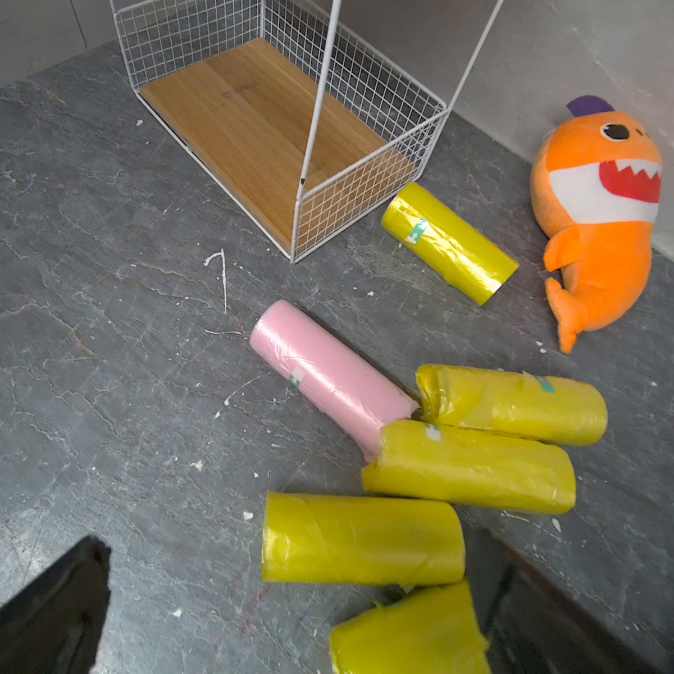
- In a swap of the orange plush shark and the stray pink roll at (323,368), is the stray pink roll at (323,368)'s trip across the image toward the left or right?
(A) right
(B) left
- A
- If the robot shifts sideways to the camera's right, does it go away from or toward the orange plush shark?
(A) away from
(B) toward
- B
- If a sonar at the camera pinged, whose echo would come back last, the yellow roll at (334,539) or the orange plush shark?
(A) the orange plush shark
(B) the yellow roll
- A
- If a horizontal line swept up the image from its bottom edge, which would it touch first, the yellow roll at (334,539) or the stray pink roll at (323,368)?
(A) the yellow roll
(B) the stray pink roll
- A
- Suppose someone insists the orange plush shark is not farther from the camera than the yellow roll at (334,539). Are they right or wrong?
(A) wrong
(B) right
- A
